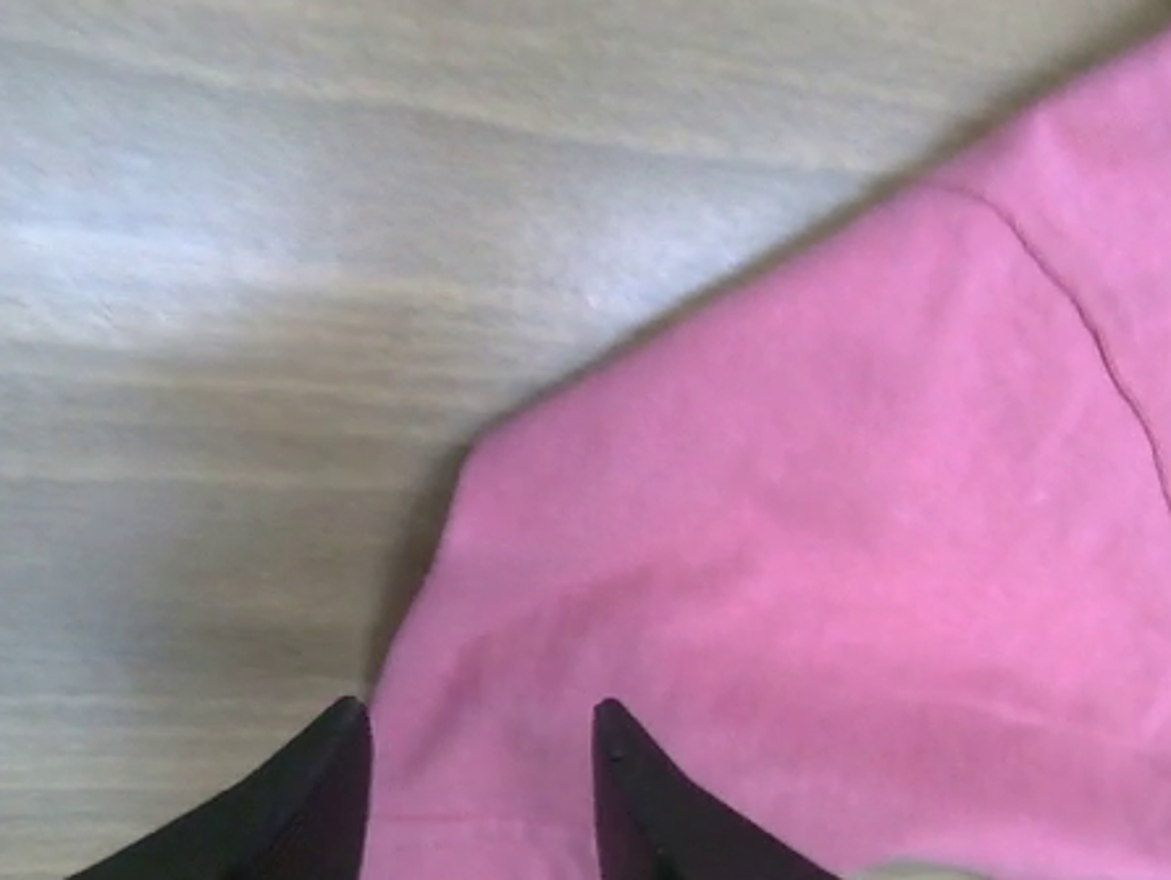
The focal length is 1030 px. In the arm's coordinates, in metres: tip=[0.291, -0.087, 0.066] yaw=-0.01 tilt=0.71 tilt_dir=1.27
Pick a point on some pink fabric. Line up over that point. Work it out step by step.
Pink fabric: at (951, 542)
Where the gripper would land: (422, 637)
Error right in the image ≈ 0.115 m
Error up in the image ≈ 0.015 m
Image right, in the arm's axes = (cos(yaw), sin(yaw)) = (cos(-0.01), sin(-0.01)) = (1.000, -0.010)
Image up, in the arm's axes = (-sin(yaw), cos(yaw)) = (0.010, 1.000)
Move = error right × image right + error up × image up = 0.115 × (1.000, -0.010) + 0.015 × (0.010, 1.000) = (0.115, 0.014) m
Goal = tip + move = (0.291, -0.087) + (0.115, 0.014) = (0.406, -0.073) m
Length of the move = √(0.115² + 0.014²) = 0.116 m
Already lined up (within 0.02 m)? 0.116 ≥ 0.02, so no
